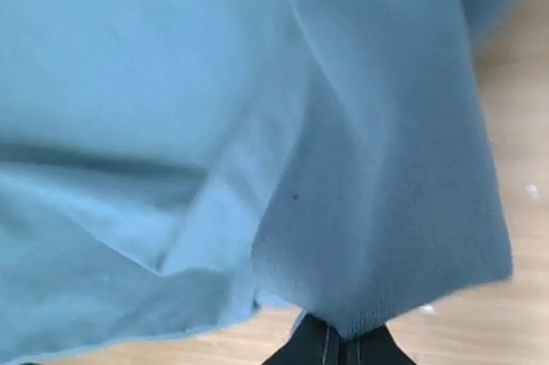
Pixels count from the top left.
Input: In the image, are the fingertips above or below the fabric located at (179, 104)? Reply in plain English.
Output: The fingertips appear below the fabric located at (179, 104) in the image.
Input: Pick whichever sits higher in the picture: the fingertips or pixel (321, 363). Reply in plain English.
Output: In the picture, the fingertips appear higher than pixel (321, 363).
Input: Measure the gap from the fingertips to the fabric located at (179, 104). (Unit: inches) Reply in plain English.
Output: I estimate 6.0 inches.
